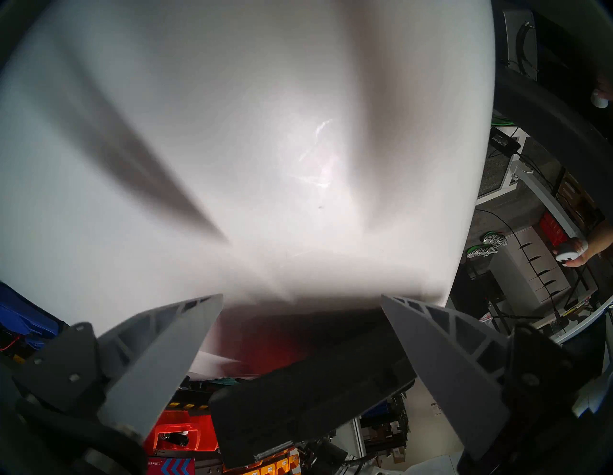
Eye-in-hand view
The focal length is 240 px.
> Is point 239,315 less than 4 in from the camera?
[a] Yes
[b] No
b
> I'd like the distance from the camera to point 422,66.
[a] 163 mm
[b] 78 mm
b
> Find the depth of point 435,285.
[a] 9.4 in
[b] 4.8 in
a
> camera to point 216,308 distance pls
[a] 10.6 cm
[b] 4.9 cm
a
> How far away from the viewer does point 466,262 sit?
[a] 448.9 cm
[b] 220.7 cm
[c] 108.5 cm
b
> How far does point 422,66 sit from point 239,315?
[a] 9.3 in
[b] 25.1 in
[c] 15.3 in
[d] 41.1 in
a
